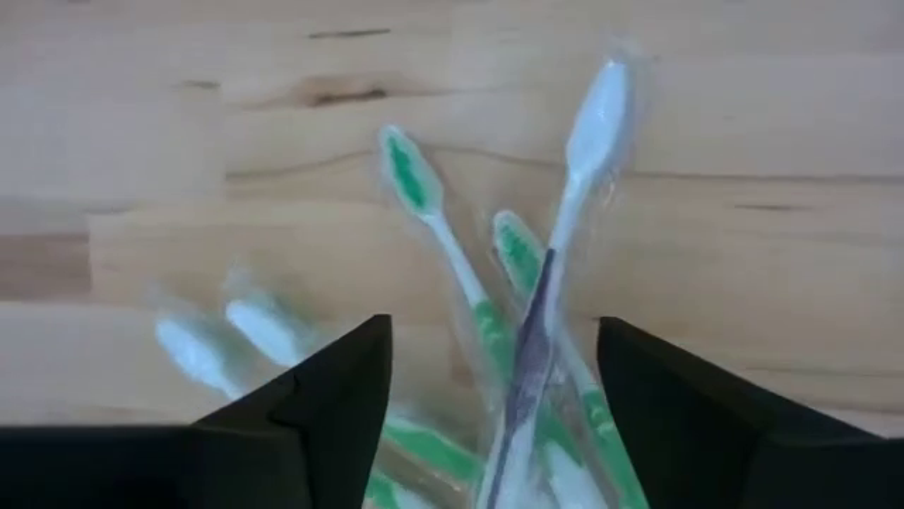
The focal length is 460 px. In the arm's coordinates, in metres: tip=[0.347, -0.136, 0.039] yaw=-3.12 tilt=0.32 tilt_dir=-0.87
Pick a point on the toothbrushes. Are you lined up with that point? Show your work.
Toothbrushes: at (537, 325)
Where the gripper would land: (512, 292)
Offset right in the picture ≈ 0.009 m
Offset up in the picture ≈ -0.011 m
Picture right, in the arm's axes = (cos(yaw), sin(yaw)) = (cos(-3.12), sin(-3.12)) = (-1.000, -0.022)
Picture up, in the arm's axes = (-sin(yaw), cos(yaw)) = (0.022, -1.000)
Move = offset right * picture right + offset up * picture up = 0.009 * (-1.000, -0.022) + (-0.011) * (0.022, -1.000) = (-0.009, 0.011) m
Goal = tip + move = (0.347, -0.136) + (-0.009, 0.011) = (0.338, -0.125) m
Length of the move = sqrt((-0.009)^2 + 0.011^2) = 0.014 m
Lined up (within 0.02 m)? 0.014 < 0.02, so yes
